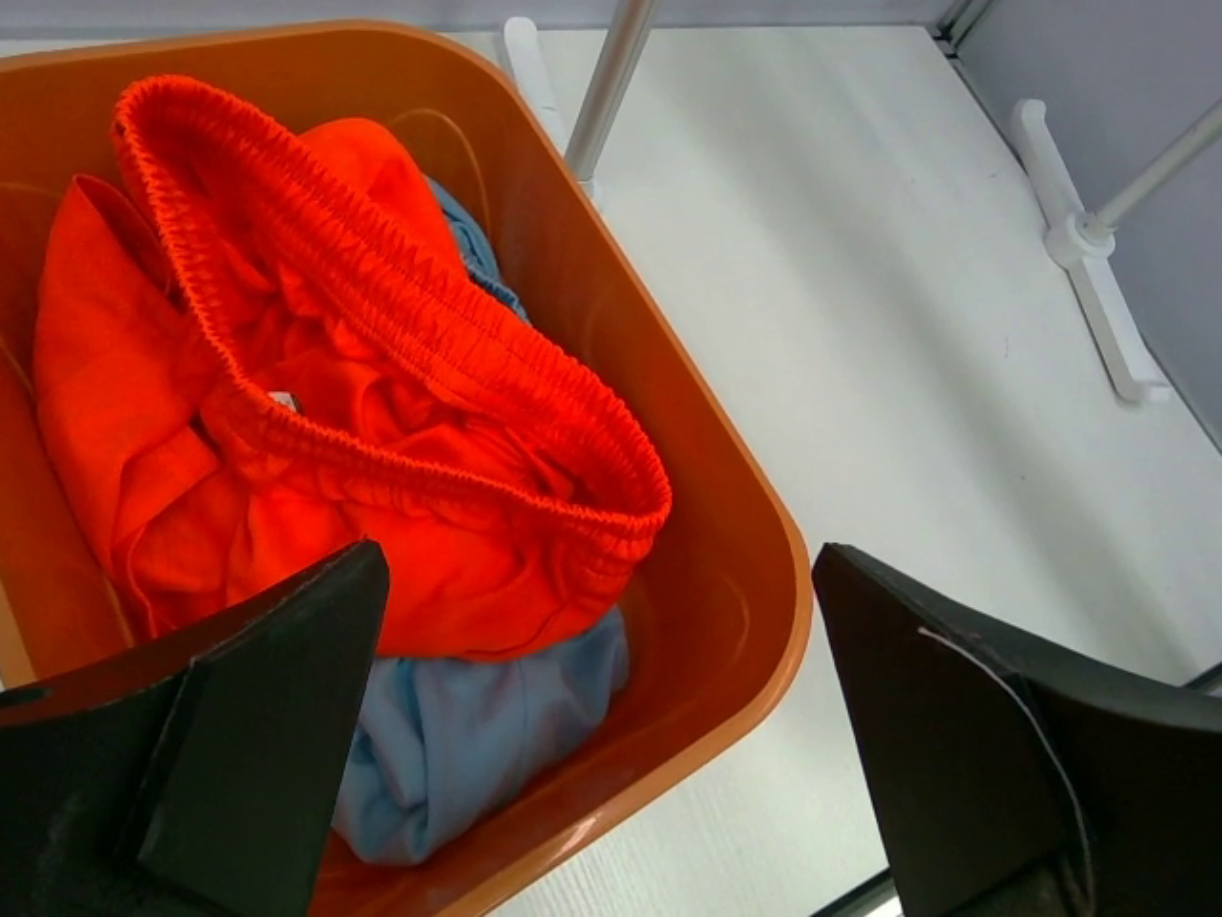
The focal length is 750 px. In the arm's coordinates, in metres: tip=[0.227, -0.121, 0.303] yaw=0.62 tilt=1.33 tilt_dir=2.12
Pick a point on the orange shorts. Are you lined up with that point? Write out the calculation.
Orange shorts: at (270, 262)
Spot straight below the gripper: (474, 709)
Error right in the image ≈ -0.117 m
Error up in the image ≈ 0.183 m
Image right, in the arm's axes = (cos(yaw), sin(yaw)) = (cos(0.62), sin(0.62)) = (0.814, 0.581)
Image up, in the arm's axes = (-sin(yaw), cos(yaw)) = (-0.581, 0.814)
Move = error right × image right + error up × image up = -0.117 × (0.814, 0.581) + 0.183 × (-0.581, 0.814) = (-0.202, 0.081) m
New position = tip + move = (0.227, -0.121) + (-0.202, 0.081) = (0.025, -0.040) m
Distance to move = √((-0.202)² + 0.081²) = 0.218 m
Lined up (within 0.02 m)? 0.218 ≥ 0.02, so no
